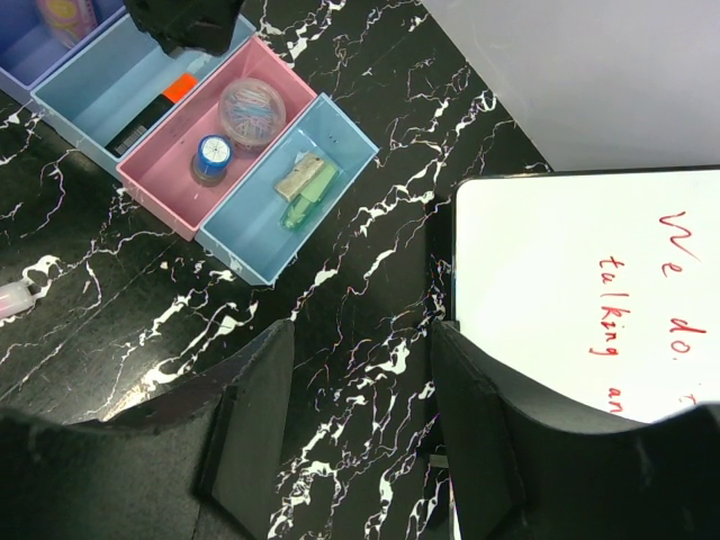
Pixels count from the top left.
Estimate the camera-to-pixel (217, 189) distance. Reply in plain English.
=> 427 mm, roughly.
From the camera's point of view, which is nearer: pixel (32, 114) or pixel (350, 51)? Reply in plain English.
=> Pixel (32, 114).
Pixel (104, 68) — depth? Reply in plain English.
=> That's 369 mm.
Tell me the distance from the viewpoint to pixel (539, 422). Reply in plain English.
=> Depth: 65 mm.
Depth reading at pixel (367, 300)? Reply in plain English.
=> Roughly 484 mm from the viewpoint.
